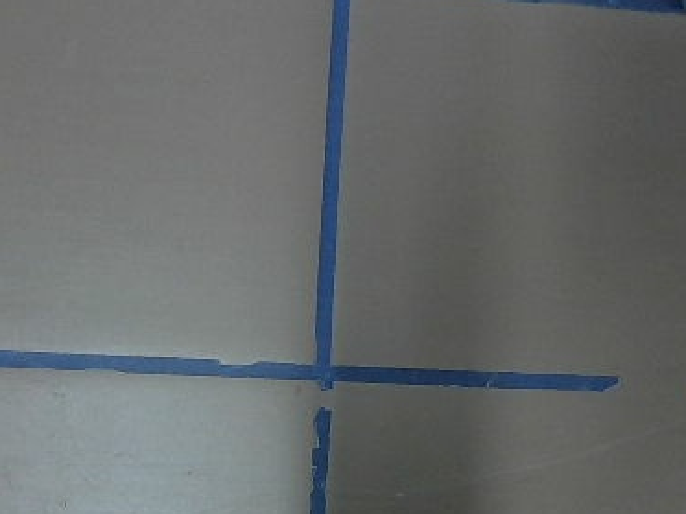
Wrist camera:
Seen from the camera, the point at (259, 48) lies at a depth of 0.53 m.
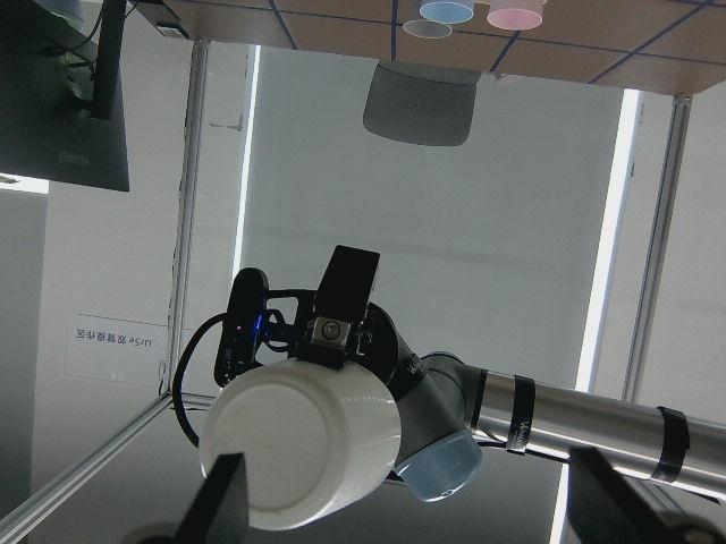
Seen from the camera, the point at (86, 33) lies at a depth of 1.17 m.
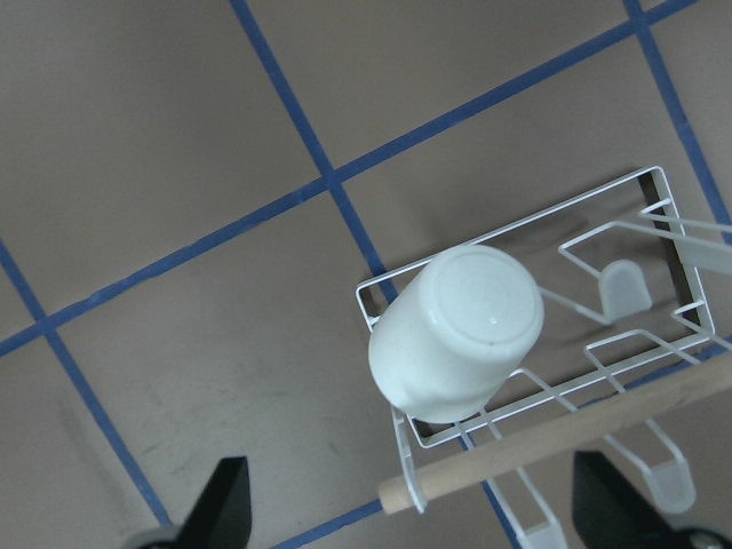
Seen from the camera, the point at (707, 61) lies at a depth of 0.36 m.
